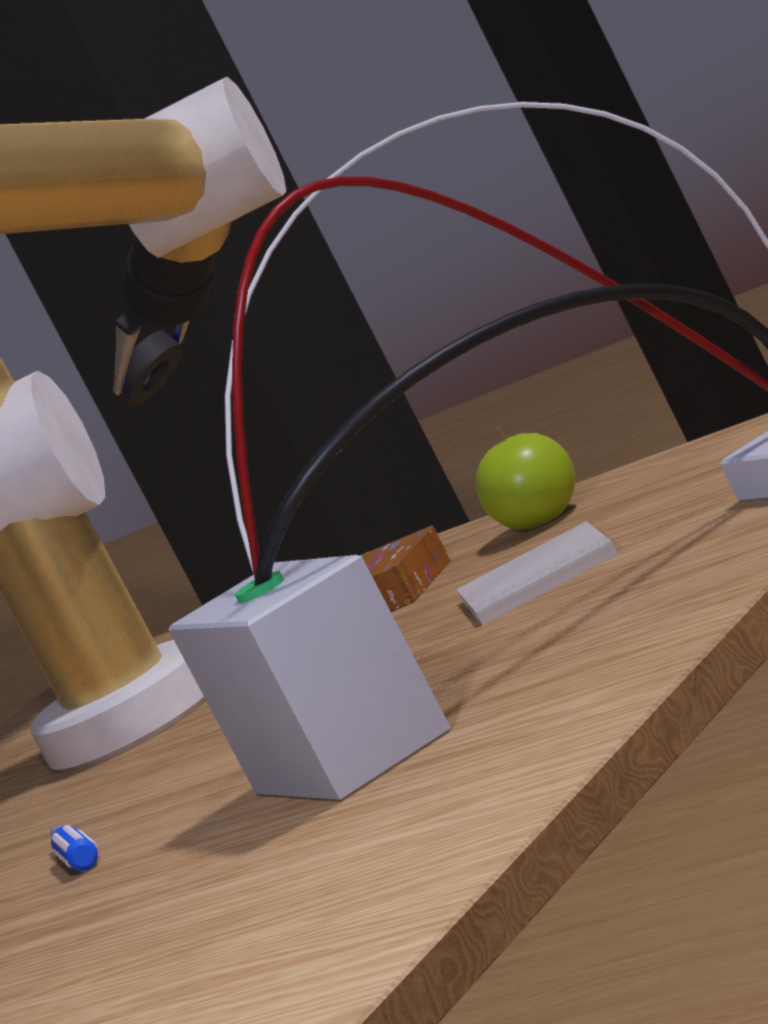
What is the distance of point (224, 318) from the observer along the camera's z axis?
190.79 inches

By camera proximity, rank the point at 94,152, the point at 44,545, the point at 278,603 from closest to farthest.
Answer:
the point at 278,603 < the point at 44,545 < the point at 94,152

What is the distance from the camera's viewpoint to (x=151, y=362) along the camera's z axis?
8.956 feet

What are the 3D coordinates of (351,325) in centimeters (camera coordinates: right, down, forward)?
(-4.9, -28.2, 507.0)

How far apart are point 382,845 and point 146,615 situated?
5225mm

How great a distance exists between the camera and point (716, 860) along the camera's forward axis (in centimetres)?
361.6

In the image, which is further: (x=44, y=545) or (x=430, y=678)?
(x=44, y=545)

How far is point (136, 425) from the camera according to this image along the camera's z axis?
500.3cm

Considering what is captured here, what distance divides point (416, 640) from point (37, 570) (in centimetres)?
28.1

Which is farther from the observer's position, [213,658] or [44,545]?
[44,545]

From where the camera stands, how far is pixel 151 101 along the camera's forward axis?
485.2 centimetres

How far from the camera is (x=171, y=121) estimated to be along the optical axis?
2487 millimetres

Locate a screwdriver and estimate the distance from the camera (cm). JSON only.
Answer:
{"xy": [74, 847], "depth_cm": 195.1}

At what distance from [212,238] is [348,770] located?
0.826 metres

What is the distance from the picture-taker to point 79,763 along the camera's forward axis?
88.15 inches

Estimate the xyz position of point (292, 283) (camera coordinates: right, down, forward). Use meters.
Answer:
(-0.136, -0.340, 4.986)

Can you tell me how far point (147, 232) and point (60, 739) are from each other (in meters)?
0.451

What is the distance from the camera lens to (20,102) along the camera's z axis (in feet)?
15.973
